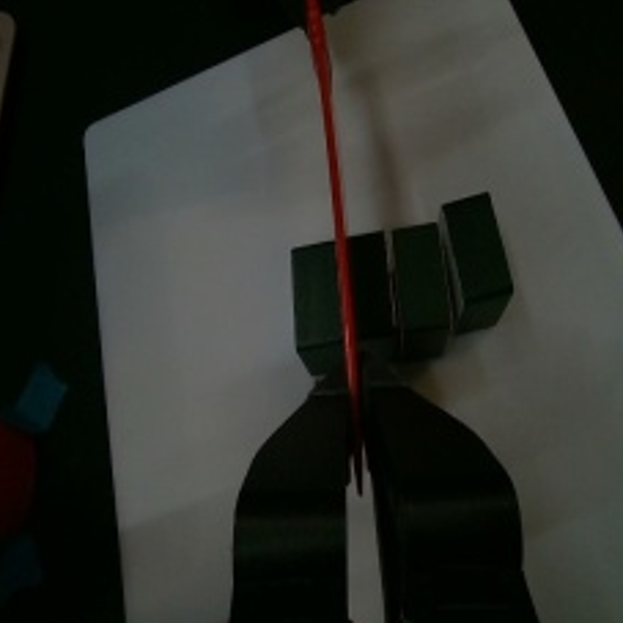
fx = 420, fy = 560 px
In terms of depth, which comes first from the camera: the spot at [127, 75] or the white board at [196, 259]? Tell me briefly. It's the white board at [196, 259].
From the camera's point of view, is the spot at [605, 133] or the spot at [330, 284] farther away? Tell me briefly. The spot at [605, 133] is more distant.
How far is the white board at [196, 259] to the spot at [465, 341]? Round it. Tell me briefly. ~14 centimeters
